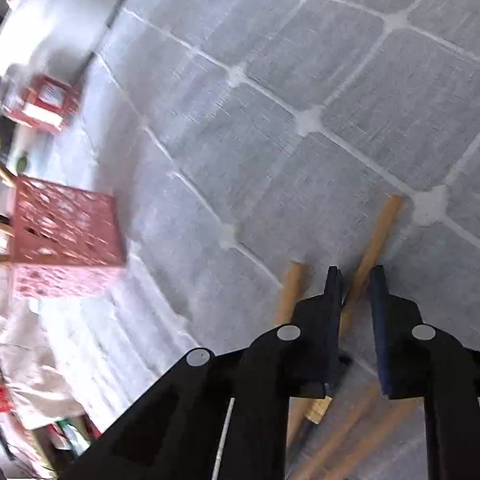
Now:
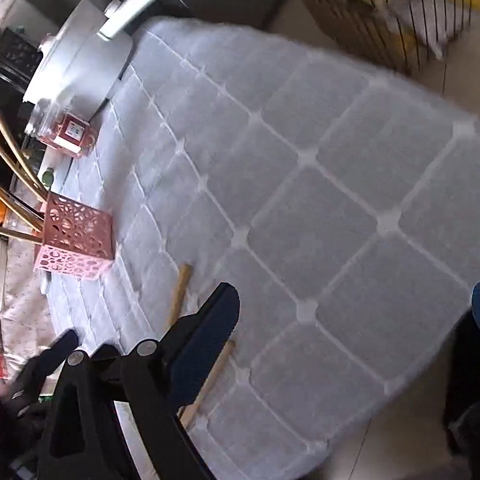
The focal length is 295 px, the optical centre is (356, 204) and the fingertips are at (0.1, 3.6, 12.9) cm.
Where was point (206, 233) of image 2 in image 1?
[339, 205]
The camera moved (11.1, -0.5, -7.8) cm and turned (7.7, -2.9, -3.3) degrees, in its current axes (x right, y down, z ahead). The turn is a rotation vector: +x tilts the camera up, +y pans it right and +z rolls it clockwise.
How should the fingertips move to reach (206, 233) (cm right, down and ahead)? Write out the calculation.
Match in image 1: (339, 205)
Lens distortion: too large to triangulate
Estimated depth ≈ 20.4 cm
Right of the camera ≈ -11.4 cm
Down from the camera ≈ 2.2 cm
Offset = (right, down, depth) − fingertips = (-11.4, 2.2, 20.4) − (0.1, 3.6, 12.9) = (-11.5, -1.4, 7.5) cm
If I closed now, would that point be between the fingertips? no
